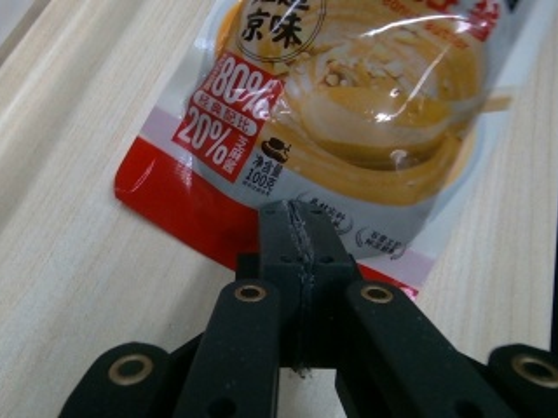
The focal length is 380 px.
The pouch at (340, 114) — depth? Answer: about 114mm
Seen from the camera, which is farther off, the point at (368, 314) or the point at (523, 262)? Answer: the point at (523, 262)
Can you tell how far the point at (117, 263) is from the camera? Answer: about 108mm
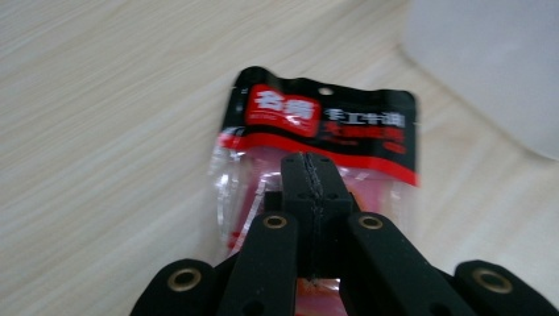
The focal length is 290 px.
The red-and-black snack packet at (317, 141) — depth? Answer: about 166mm
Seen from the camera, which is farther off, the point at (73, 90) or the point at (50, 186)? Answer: the point at (73, 90)
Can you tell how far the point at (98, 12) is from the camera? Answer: about 235mm
